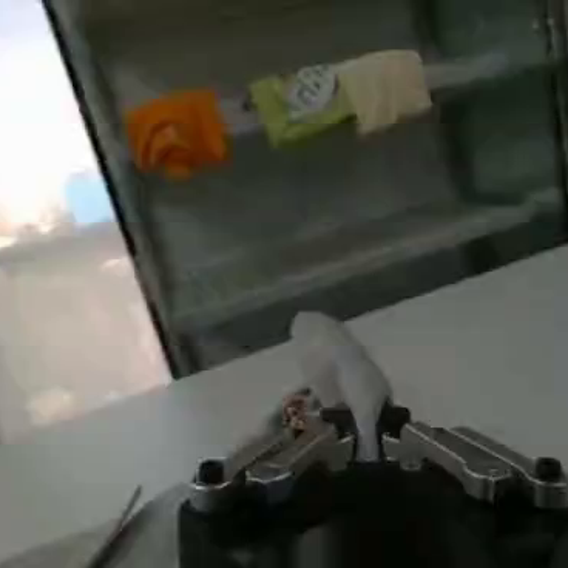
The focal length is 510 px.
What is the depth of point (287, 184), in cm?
146.1
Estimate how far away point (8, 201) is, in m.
1.468
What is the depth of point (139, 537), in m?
0.314
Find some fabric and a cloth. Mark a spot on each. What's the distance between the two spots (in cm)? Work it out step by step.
Fabric: at (298, 101), depth ≈ 106.1 cm
Cloth: at (382, 77), depth ≈ 110.6 cm
Gap in the image plane ≈ 19.1 cm
Depth gap = 110.6 − 106.1 = 4.5 cm
Distance = √(gap in the image plane² + depth gap²) = √(19.1² + 4.5²) = 19.6 cm
